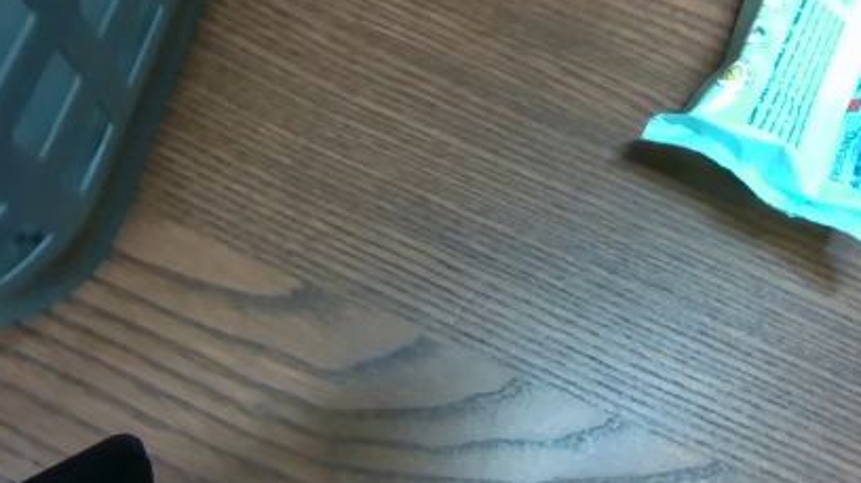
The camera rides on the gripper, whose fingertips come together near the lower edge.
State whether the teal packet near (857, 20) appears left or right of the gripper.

Right

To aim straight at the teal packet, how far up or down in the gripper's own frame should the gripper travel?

3.6 cm up

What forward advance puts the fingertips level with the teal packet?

Approx. 16.7 cm

